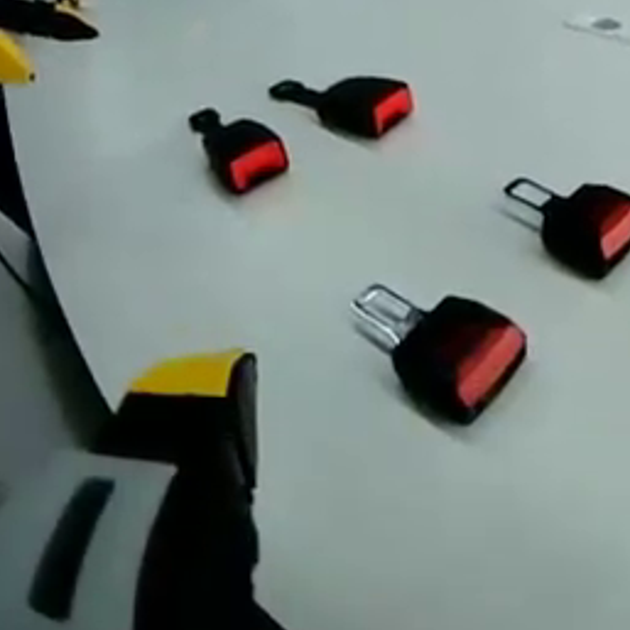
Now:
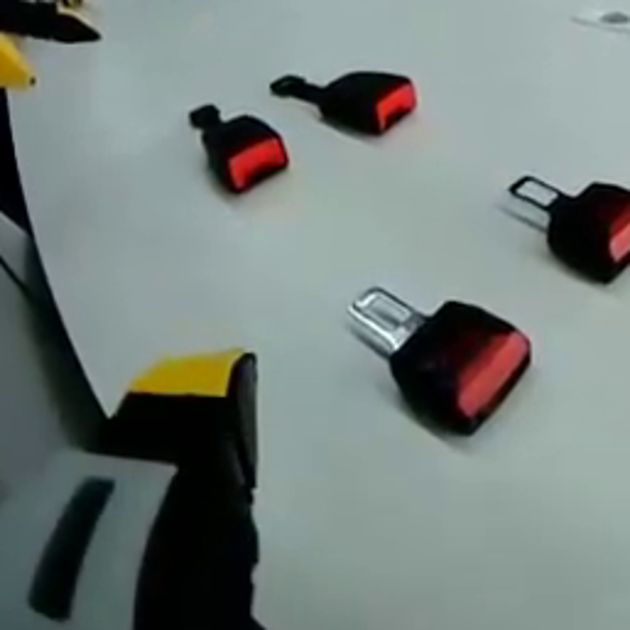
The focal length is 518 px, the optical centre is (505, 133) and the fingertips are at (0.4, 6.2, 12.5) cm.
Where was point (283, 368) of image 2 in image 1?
[283, 368]
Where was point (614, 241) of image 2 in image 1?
[604, 239]
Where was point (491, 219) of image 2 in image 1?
[486, 219]
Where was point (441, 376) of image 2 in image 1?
[441, 369]
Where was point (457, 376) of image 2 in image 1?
[456, 368]
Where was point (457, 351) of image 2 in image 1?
[456, 345]
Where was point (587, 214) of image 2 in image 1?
[579, 214]
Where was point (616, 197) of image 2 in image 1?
[607, 197]
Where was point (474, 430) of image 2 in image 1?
[472, 420]
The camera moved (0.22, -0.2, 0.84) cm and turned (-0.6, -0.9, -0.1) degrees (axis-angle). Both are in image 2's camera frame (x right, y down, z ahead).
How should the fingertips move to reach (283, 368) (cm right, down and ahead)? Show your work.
Match in image 1: (283, 368)
Lens distortion: too large to triangulate
Depth by eye ~ 21.5 cm
Right of the camera ~ -10.8 cm
Down from the camera ~ 11.4 cm
From the fingertips = (right, down, depth) - fingertips = (-10.8, 11.4, 21.5) - (0.4, 6.2, 12.5) = (-11.2, 5.2, 9.0) cm
Would closing now pinch that exact spot? no
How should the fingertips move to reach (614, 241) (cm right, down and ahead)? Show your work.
Match in image 1: (604, 239)
Lens distortion: small
With the camera's turn undone = (604, 239) rotated by (0.6, 0.9, 0.1) degrees = (612, 234)
Disparity in y = 234 - 241 = -7 px, too small to triangulate
Depth by eye ~ 25.7 cm
Right of the camera ~ 5.5 cm
Down from the camera ~ 5.5 cm
From the fingertips = (right, down, depth) - fingertips = (5.5, 5.5, 25.7) - (0.4, 6.2, 12.5) = (5.1, -0.7, 13.2) cm
Would closing now pinch that exact spot? no
